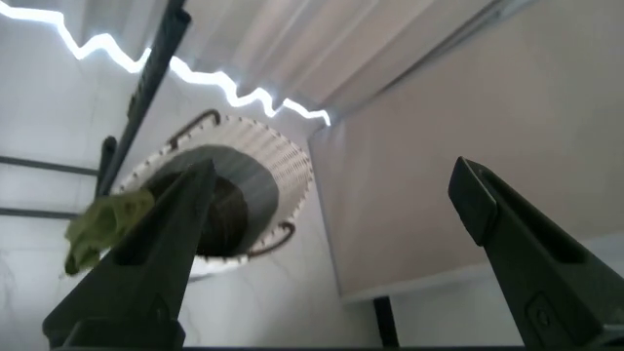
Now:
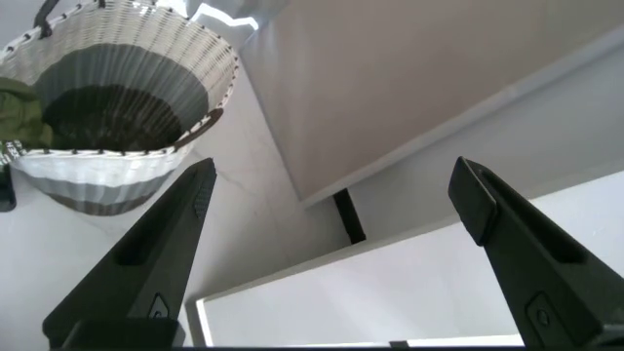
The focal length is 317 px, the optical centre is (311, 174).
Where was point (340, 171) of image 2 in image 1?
[384, 276]
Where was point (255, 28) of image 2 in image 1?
[328, 124]
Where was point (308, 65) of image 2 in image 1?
[369, 170]
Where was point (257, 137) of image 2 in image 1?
[310, 225]
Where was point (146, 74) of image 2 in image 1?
[232, 168]
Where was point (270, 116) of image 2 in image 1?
[325, 206]
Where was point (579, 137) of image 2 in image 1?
out of view
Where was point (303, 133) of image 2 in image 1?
[354, 230]
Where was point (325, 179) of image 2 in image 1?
[367, 280]
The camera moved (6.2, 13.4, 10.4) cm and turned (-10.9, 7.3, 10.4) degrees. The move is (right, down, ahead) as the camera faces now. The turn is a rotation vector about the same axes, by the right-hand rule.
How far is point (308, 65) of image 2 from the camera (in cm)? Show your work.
Match in image 1: (369, 170)
Lens distortion: small
With the camera's turn undone = (369, 170) rotated by (10.9, -7.3, -10.4) degrees = (322, 103)
Shift in y = 103 - 65 = 38 px
Pixels from centre = 103 - 174 = -71 px
Depth = (focal length * move down - pixels from centre * move ahead) / shift = (317 * 13.4 - (-71) * 10.4) / 38 = (4247.8 - (-738.4)) / 38 = 4986.2 / 38 = 131.2 cm
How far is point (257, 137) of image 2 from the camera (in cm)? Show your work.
Match in image 1: (310, 225)
Lens distortion: small
With the camera's turn undone = (310, 225) rotated by (10.9, -7.3, -10.4) degrees = (273, 168)
Shift in y = 168 - 137 = 31 px
Pixels from centre = 168 - 174 = -6 px
Depth = (focal length * move down - pixels from centre * move ahead) / shift = (317 * 13.4 - (-6) * 10.4) / 31 = (4247.8 - (-62.4)) / 31 = 4310.2 / 31 = 139.0 cm
